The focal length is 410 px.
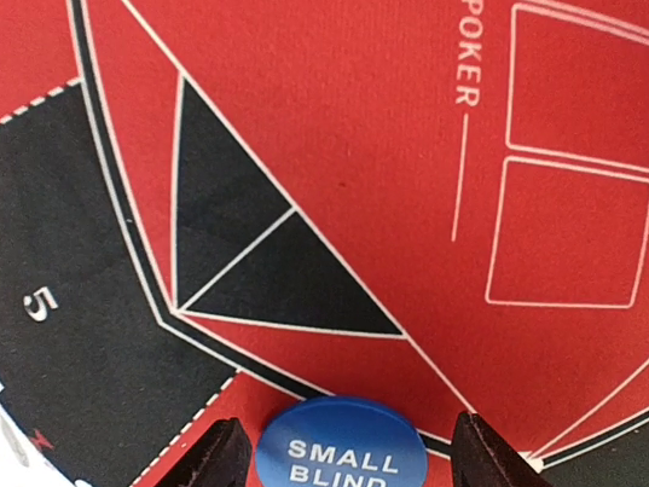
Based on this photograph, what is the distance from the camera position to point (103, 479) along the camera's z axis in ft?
0.392

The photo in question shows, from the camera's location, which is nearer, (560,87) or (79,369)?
(560,87)

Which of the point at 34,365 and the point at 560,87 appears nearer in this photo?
the point at 560,87

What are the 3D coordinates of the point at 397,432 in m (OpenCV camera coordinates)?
(0.019, 0.050, 0.100)

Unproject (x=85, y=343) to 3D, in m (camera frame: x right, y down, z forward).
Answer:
(-0.071, 0.030, 0.107)

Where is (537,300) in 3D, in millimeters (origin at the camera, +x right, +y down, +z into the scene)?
(52, 14, 92)

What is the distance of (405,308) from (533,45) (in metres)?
0.070

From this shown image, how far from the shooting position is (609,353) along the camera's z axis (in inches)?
3.68

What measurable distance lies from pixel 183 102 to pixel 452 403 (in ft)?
0.333

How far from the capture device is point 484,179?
0.087 m

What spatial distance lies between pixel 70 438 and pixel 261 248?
104mm

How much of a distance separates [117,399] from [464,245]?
108 millimetres

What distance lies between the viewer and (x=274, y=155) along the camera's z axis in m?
0.090

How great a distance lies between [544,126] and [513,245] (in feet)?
0.096

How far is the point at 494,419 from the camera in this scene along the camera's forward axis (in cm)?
10.0

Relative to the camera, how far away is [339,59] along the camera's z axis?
85mm

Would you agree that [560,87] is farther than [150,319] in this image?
No

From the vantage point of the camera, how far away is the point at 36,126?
0.094 m

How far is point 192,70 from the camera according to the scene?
88 millimetres

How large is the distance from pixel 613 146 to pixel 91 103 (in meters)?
0.133

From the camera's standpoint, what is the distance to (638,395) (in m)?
0.096
